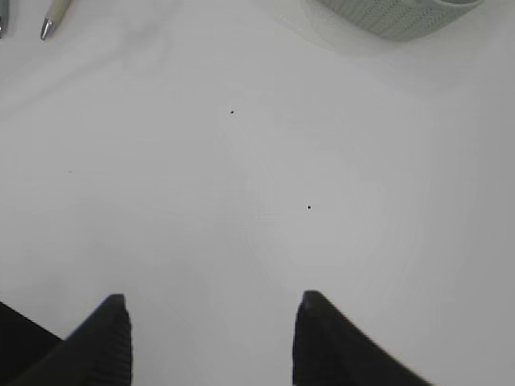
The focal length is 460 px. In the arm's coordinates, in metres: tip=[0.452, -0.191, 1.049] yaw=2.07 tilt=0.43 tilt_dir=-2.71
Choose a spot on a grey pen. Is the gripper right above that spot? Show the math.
Grey pen: pixel (4, 16)
Where the gripper would land: (194, 239)
Offset right in the picture ≈ -0.158 m
Offset up in the picture ≈ 0.186 m
Picture right, in the arm's axes = (cos(yaw), sin(yaw)) = (cos(2.07), sin(2.07)) = (-0.479, 0.878)
Picture up, in the arm's axes = (-sin(yaw), cos(yaw)) = (-0.878, -0.479)
Move = offset right * picture right + offset up * picture up = -0.158 * (-0.479, 0.878) + 0.186 * (-0.878, -0.479) = (-0.088, -0.228) m
Goal = tip + move = (0.452, -0.191) + (-0.088, -0.228) = (0.364, -0.419) m
Distance to move = sqrt((-0.088)^2 + (-0.228)^2) = 0.244 m
Lined up (within 0.02 m)? 0.244 >= 0.02, so no
